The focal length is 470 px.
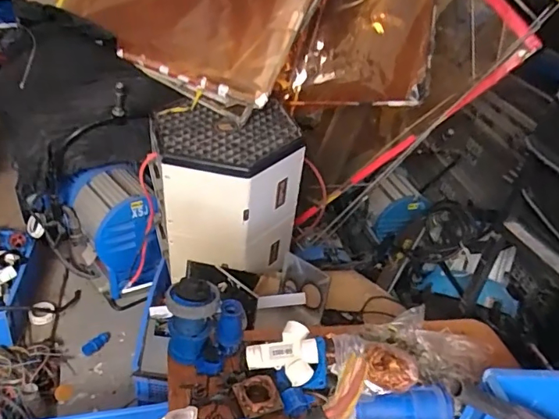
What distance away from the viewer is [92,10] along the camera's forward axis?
1.888 metres

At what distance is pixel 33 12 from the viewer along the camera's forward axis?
1.622m

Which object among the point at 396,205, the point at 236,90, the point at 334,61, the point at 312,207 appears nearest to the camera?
the point at 236,90

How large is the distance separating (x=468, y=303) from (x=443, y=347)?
0.469 meters

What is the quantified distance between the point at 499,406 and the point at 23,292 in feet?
6.244

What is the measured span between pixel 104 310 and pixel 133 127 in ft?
2.730

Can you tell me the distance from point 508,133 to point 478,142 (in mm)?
131

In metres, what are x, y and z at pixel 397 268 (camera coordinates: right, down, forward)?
(0.463, 0.237, 1.946)

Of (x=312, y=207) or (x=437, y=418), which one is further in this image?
(x=312, y=207)

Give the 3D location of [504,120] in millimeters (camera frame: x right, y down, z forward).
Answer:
(1010, -399, 2308)

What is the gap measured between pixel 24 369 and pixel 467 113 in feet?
7.350

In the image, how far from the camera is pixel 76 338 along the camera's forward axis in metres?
1.893

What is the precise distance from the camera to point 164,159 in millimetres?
1409

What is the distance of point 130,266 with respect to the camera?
1921mm

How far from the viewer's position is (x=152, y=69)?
170.8 cm

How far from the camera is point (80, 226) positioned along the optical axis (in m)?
1.921

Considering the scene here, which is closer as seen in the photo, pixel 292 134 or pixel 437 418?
pixel 437 418

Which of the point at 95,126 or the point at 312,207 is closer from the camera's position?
the point at 95,126

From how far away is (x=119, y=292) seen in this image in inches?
78.30

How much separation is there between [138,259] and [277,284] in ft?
1.999

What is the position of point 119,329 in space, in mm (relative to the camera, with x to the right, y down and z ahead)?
(-697, 522, 1970)

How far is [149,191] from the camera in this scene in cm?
202.4

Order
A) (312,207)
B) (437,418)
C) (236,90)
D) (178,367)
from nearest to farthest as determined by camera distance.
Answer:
(437,418) < (178,367) < (236,90) < (312,207)
